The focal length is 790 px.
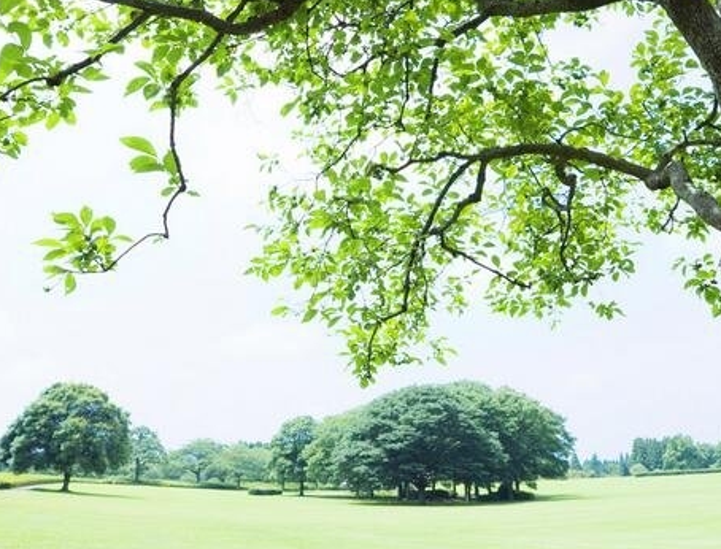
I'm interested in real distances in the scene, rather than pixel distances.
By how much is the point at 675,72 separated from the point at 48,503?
58.0 m

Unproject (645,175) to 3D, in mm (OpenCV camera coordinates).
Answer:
(2590, -899, 6903)

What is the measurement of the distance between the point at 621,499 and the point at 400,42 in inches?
2996

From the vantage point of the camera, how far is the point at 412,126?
30.0ft

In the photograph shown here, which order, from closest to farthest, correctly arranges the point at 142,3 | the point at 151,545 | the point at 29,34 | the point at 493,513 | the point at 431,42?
1. the point at 29,34
2. the point at 142,3
3. the point at 431,42
4. the point at 151,545
5. the point at 493,513

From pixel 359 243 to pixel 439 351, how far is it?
2643 mm

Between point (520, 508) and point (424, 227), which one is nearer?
point (424, 227)

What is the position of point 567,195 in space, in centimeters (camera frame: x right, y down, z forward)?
(259, -98, 958)

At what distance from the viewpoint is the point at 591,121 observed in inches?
374

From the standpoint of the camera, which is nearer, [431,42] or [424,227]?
[431,42]

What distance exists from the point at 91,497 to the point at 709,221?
7491 cm

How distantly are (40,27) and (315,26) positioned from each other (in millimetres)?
2581

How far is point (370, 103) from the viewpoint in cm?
870

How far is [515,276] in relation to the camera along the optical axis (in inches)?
421

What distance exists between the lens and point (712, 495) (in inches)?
2673

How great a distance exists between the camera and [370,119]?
354 inches

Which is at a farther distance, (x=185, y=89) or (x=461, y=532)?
(x=461, y=532)

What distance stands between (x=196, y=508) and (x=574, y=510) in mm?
29335

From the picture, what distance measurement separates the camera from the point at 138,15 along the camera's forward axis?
503 centimetres

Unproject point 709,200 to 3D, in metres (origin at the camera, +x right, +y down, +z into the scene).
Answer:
(2.84, -0.60, 6.16)

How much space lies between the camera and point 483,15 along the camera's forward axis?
5.91 m

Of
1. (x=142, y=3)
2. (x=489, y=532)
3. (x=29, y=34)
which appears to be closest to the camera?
(x=29, y=34)

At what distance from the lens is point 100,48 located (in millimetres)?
5046
